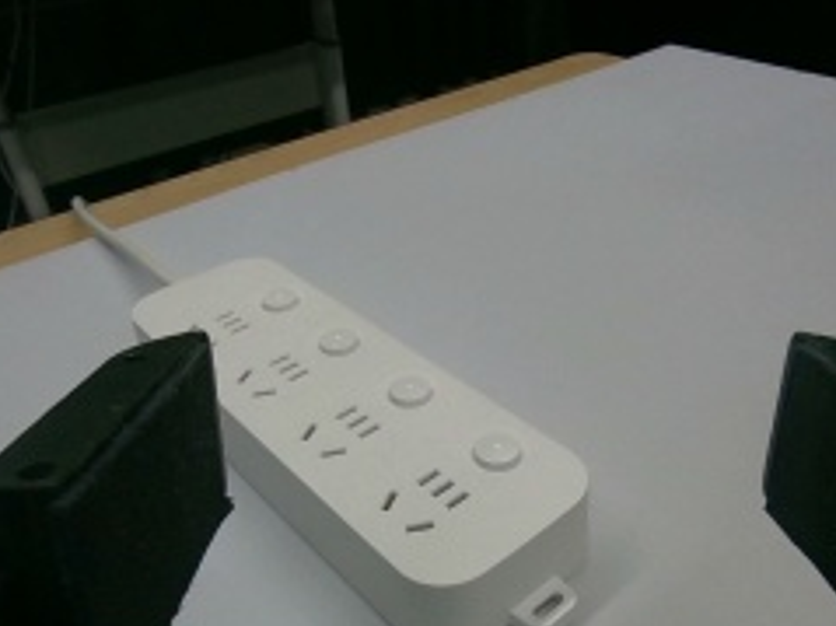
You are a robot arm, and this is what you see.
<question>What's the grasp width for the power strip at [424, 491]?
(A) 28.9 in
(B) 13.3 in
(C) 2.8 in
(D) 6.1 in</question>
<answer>C</answer>
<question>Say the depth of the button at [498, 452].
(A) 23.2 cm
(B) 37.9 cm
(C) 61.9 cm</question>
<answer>A</answer>
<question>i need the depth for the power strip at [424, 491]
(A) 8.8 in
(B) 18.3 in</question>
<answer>A</answer>
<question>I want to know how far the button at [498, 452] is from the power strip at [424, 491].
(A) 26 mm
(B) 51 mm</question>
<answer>A</answer>
